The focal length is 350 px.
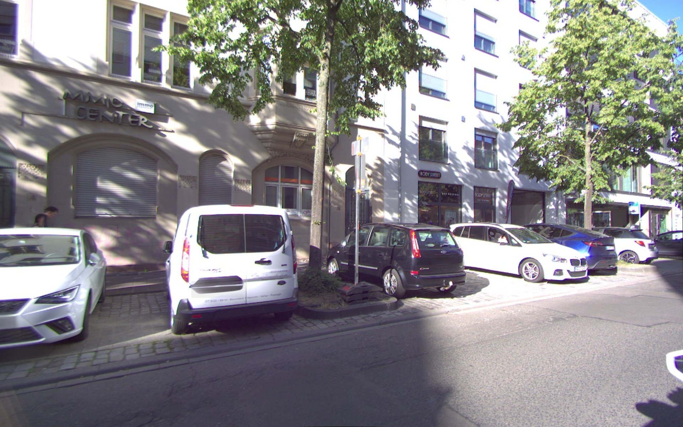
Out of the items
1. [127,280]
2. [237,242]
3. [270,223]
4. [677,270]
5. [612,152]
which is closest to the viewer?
[237,242]

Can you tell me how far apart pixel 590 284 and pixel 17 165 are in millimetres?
15166

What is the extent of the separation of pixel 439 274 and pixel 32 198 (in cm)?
1032

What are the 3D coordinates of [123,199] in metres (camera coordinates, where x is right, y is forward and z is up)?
(-6.59, 10.45, 0.48)

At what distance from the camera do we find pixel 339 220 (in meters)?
13.8

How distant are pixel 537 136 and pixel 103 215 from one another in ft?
55.6

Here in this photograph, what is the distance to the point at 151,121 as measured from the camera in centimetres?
1048

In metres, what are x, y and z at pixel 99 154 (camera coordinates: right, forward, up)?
(-7.09, 10.14, 1.72)

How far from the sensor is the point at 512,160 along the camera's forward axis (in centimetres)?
1961

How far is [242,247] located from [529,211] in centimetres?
2235

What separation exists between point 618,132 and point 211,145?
1659 centimetres

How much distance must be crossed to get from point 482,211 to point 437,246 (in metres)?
12.3

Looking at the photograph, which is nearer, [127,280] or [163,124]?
[127,280]

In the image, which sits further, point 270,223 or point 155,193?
point 155,193

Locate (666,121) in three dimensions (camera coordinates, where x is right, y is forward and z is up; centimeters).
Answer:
(1176, 1279, 330)

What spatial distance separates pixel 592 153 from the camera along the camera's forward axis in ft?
45.5

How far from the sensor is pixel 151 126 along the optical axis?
10.4 metres

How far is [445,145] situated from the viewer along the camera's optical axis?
55.9 feet

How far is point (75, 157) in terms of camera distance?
984 centimetres

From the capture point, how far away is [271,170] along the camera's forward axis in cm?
1322

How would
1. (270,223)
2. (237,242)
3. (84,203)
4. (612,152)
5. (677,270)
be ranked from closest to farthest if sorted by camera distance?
(237,242) → (270,223) → (84,203) → (677,270) → (612,152)

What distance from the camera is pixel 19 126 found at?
29.3 ft
